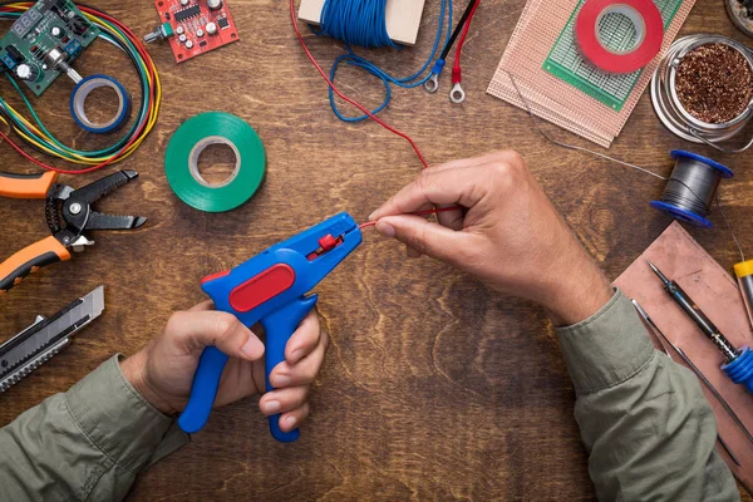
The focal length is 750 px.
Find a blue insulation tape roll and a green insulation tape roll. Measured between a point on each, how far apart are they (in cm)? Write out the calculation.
Blue insulation tape roll: pixel (84, 94), depth ≈ 55.0 cm
Green insulation tape roll: pixel (197, 144), depth ≈ 53.7 cm
Offset across the image ≈ 9.4 cm
Depth offset = 55.0 - 53.7 = 1.3 cm
Distance = sqrt(offset across the image^2 + depth offset^2) = sqrt(9.4^2 + 1.3^2) = 9.5 cm
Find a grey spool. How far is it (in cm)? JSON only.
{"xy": [692, 187], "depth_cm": 51.8}
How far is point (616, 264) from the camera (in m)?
0.538
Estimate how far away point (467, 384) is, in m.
0.534
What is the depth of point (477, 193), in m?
0.463
